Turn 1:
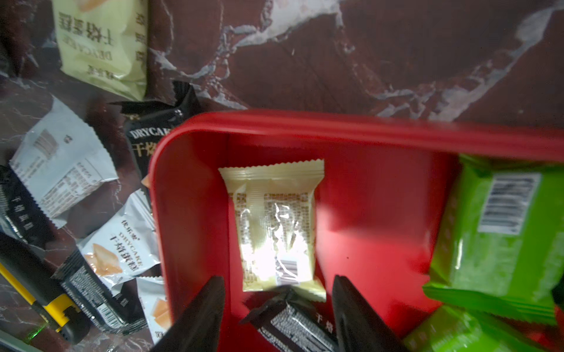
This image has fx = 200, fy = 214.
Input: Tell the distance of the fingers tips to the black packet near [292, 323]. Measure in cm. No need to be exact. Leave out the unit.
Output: 5
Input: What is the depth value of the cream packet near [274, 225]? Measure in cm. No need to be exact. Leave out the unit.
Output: 11
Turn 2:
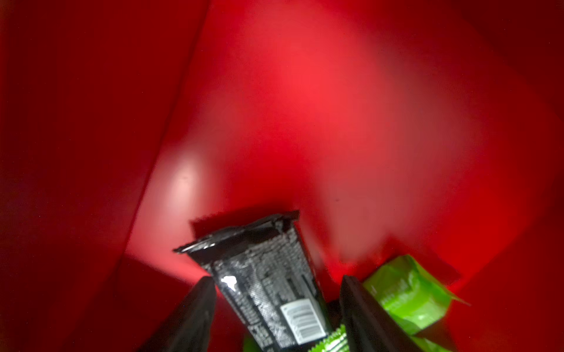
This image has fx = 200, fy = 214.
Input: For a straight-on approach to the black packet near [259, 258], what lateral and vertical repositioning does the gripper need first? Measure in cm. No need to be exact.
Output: left: 1, up: 2
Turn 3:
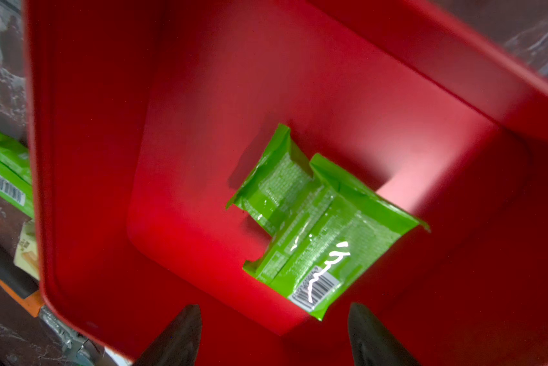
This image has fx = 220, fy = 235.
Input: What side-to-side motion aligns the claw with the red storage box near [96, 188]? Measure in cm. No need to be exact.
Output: left: 10
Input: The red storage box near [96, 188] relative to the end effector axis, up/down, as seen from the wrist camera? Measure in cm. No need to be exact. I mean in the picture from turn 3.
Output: up: 4
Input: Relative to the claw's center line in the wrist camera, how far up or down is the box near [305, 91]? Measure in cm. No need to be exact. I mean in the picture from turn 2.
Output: up: 8
